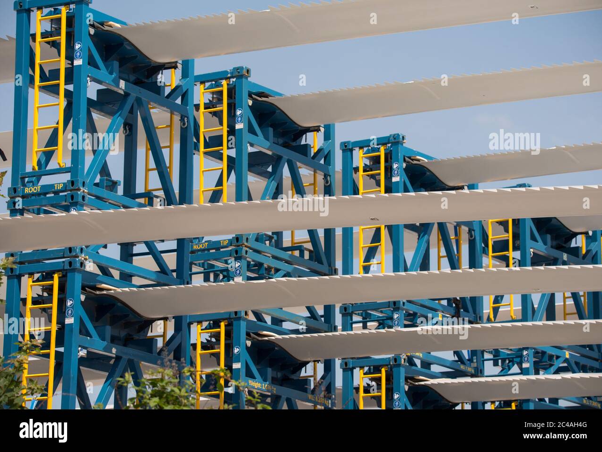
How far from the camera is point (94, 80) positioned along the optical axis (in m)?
21.1

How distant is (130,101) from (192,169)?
6.80 feet

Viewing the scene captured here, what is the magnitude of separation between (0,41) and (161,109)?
3474 millimetres

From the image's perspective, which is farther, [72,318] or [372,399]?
[372,399]

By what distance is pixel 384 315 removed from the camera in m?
26.2

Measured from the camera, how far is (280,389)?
2370cm

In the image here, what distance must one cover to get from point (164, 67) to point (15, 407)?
11.3 meters

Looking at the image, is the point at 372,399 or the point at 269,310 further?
the point at 372,399

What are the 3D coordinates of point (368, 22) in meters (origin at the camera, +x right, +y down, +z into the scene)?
(1.26, -3.78, 20.86)

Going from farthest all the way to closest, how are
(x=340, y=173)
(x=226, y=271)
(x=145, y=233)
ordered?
(x=340, y=173) > (x=226, y=271) > (x=145, y=233)

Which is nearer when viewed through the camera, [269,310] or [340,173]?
[269,310]

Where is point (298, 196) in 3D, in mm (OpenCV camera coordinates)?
(-52, -646, 24750)

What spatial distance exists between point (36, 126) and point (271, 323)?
9945 millimetres

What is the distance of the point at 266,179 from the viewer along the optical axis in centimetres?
2647

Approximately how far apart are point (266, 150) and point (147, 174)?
283 centimetres

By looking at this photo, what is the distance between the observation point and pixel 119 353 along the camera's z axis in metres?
21.2

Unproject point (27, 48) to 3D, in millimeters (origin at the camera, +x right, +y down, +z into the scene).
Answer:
(-5094, -3305, 20947)

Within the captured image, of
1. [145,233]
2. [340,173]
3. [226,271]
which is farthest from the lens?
[340,173]

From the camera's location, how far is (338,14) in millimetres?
20733

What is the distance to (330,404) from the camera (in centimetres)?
2462

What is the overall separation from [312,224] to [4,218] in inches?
209

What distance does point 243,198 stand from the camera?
22362 millimetres

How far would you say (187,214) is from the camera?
1910 centimetres
